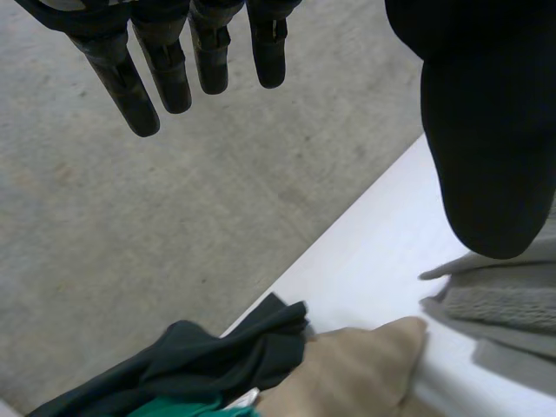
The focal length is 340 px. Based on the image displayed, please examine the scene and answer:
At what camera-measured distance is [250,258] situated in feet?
2.204

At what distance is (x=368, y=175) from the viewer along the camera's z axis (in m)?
0.740

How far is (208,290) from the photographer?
2.133 feet

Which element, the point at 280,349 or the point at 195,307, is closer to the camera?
the point at 280,349

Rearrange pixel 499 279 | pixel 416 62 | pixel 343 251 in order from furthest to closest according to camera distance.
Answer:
pixel 416 62 → pixel 343 251 → pixel 499 279

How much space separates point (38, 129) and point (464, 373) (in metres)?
0.682

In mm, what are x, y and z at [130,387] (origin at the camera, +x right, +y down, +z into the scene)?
(-157, 186, 358)

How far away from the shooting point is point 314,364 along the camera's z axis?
295 mm

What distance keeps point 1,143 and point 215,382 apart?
1.755ft

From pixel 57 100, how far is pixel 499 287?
2.238ft

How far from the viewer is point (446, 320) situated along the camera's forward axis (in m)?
0.293

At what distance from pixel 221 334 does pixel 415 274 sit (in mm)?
420

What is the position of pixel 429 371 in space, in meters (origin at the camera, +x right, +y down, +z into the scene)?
(0.118, 0.125, 0.265)

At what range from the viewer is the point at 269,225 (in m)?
0.682

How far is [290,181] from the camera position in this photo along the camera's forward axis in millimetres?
693

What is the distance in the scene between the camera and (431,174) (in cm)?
55.7

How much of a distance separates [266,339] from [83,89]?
1.759 ft

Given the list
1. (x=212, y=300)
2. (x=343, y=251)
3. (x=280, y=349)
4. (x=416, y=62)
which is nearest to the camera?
(x=280, y=349)

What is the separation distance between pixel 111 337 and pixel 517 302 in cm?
61.5

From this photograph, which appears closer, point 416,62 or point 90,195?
point 90,195

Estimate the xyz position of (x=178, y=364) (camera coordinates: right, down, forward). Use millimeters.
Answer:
(-100, 152, 337)

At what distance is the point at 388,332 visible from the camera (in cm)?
28.5

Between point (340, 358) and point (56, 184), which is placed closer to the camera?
point (340, 358)
